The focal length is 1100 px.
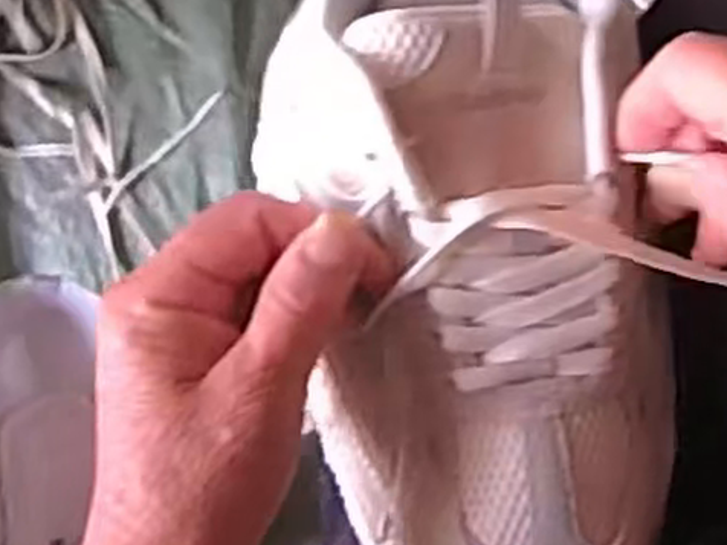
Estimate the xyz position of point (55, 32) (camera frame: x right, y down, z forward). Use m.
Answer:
(-0.213, -0.172, 0.838)

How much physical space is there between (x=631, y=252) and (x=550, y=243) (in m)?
0.029

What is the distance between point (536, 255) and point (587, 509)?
83 millimetres

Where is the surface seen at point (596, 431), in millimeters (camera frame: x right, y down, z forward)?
(74, 51, 343)

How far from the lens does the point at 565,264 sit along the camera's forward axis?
0.327 metres

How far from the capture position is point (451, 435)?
0.347 meters

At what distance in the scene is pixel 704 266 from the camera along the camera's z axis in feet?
1.109

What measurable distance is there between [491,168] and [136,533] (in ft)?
0.458

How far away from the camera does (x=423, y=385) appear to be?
34.8cm

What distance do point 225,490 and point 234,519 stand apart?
0.42 inches

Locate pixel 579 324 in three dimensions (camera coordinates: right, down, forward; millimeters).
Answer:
(67, 16, 336)

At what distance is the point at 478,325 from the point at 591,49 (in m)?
0.089

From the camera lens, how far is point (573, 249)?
12.80 inches

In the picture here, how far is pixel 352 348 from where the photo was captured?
36.4 centimetres

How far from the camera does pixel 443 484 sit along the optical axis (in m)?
0.351

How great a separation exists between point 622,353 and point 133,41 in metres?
0.574

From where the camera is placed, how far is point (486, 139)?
1.055 ft

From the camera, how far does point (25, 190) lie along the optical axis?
2.773 ft
